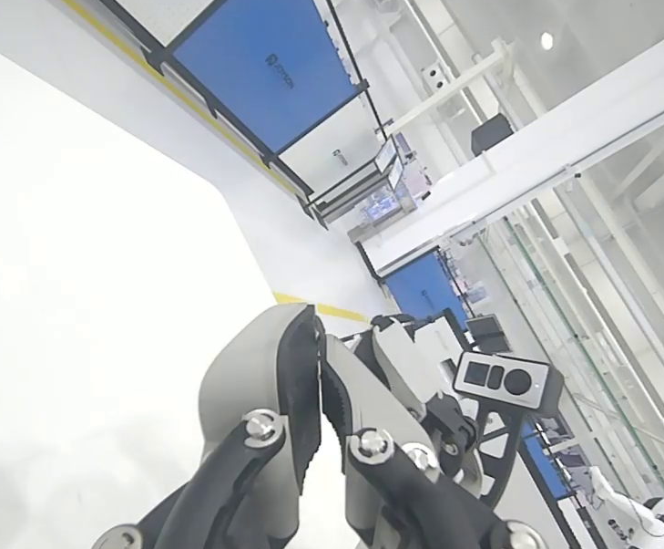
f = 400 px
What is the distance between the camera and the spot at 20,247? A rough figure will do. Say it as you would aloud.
Twenty-eight centimetres
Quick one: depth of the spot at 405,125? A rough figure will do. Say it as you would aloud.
Four hundred forty-six centimetres
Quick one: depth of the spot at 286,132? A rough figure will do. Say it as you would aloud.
Three hundred seventeen centimetres
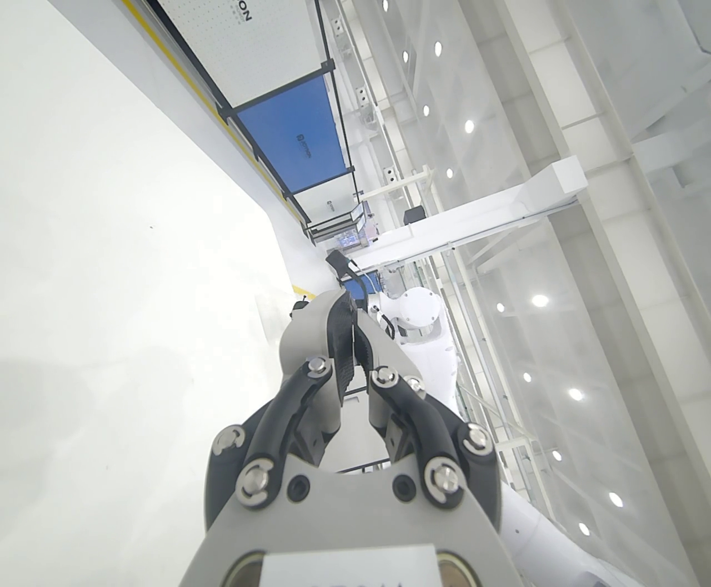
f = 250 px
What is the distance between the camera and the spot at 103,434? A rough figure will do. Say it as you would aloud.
Eighteen centimetres
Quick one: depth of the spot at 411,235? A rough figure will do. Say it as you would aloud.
Two hundred ninety-six centimetres
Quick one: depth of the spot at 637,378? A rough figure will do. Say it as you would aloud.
Two hundred forty-five centimetres
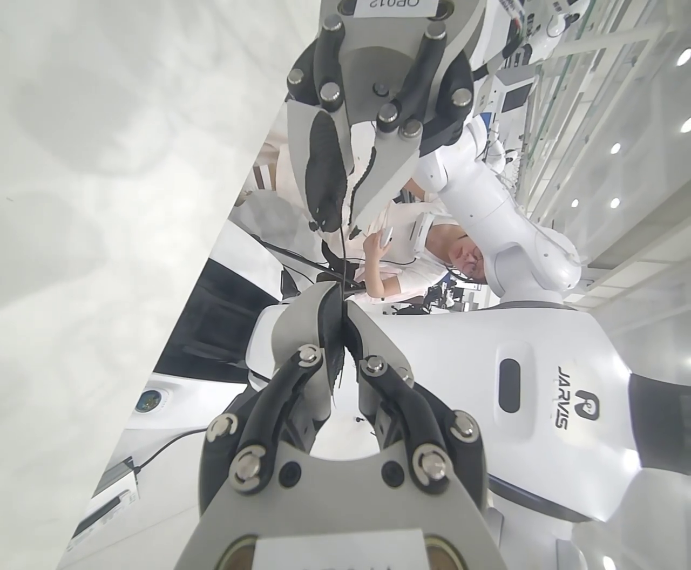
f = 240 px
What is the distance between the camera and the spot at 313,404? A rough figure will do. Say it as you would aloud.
Nine centimetres
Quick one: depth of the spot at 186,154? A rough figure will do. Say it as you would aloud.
Twenty-five centimetres
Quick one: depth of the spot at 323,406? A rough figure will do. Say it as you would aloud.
Ten centimetres
